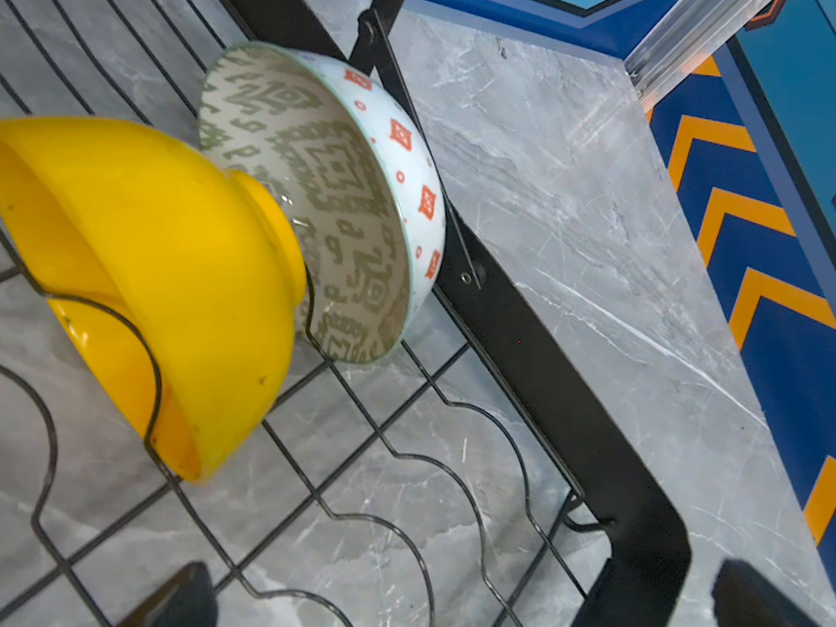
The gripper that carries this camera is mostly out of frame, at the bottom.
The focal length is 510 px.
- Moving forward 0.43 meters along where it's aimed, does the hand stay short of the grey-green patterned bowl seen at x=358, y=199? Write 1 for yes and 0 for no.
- 0
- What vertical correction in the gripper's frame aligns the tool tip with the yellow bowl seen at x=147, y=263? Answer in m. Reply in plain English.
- Shift 0.040 meters up.
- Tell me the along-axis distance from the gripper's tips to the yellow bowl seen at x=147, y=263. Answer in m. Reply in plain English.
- 0.049 meters along the approach axis.
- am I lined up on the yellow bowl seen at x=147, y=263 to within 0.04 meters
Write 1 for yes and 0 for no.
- 0
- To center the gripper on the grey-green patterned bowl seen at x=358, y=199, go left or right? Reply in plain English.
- That's left.
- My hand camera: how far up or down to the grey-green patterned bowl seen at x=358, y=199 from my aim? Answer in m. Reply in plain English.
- That's 0.018 meters up, gripper frame.
